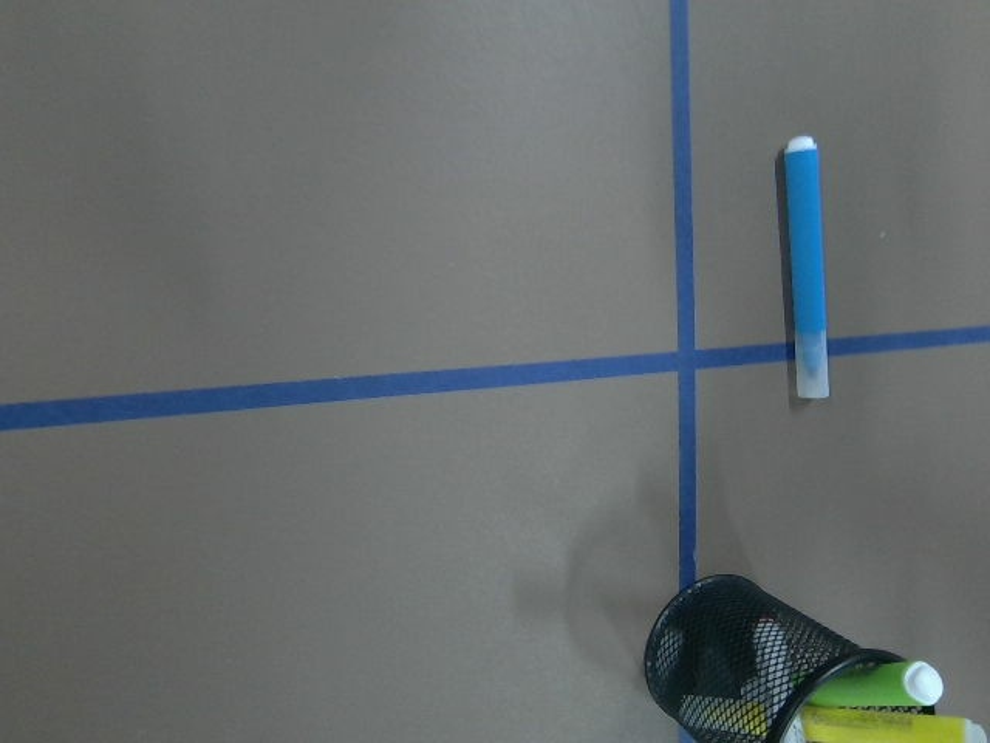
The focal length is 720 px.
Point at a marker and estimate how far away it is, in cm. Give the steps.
Location: (802, 150)
Opposite edges: (800, 136), (814, 398)
Span in pixels = sqrt((814 - 800)**2 + (398 - 136)**2) = 262 px
Real span ~ 13.2 cm
Depth = focal length * real span / span in pixels = 720 * 13.2 / 262 = 36.3 cm
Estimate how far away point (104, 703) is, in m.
0.29
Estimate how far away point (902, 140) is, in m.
0.39
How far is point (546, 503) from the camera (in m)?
0.34
